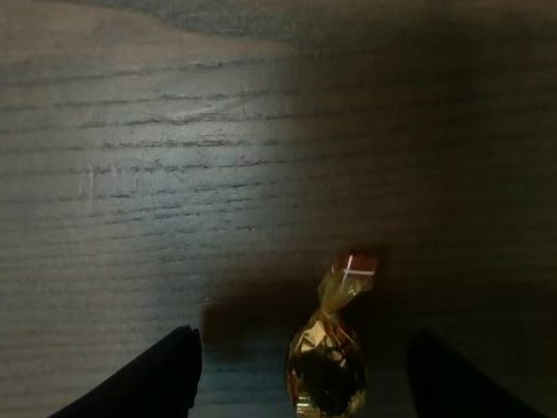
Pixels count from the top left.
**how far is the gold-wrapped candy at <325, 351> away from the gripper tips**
1.0 cm

